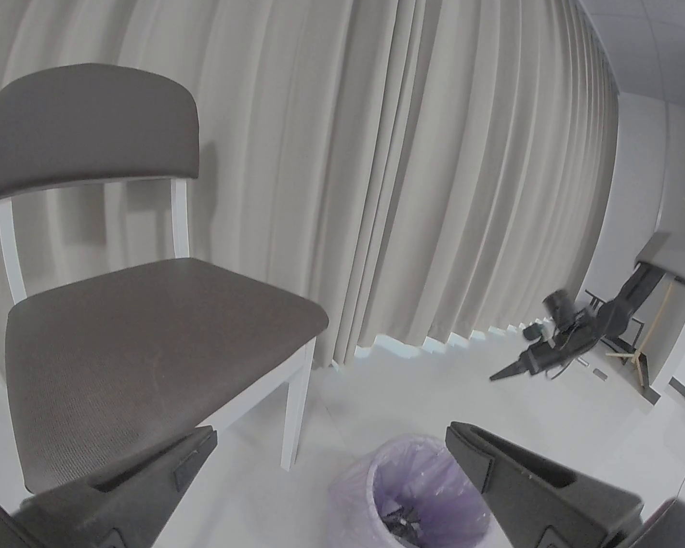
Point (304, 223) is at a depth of 0.648 metres.
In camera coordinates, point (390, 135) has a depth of 0.653 metres.
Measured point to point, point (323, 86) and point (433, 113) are 0.394 metres apart.
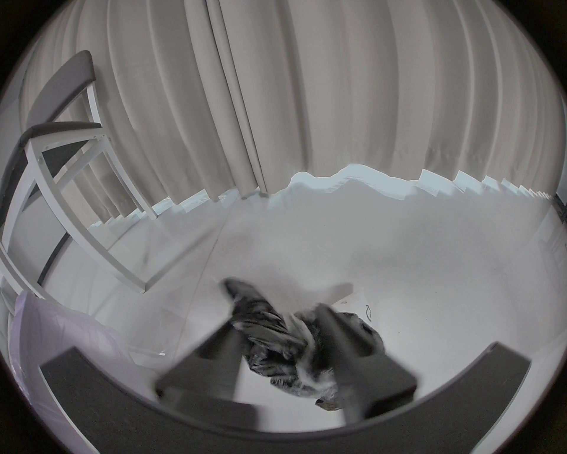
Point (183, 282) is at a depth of 0.286 metres.
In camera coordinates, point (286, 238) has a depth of 0.328 metres.
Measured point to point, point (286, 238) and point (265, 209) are 0.131 metres apart.
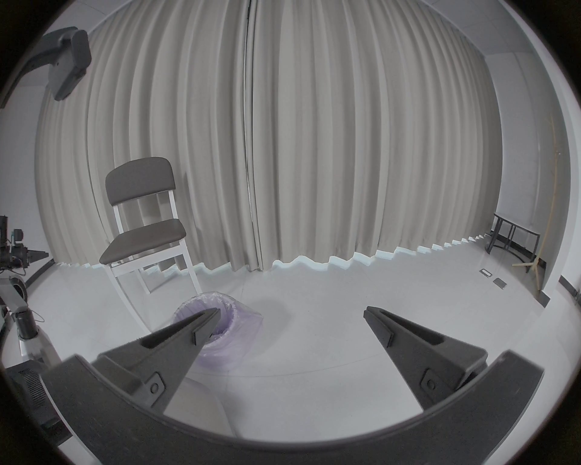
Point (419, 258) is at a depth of 1.076 metres.
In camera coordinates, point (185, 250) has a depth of 0.584 metres.
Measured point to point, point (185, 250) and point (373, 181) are 1.106 metres apart.
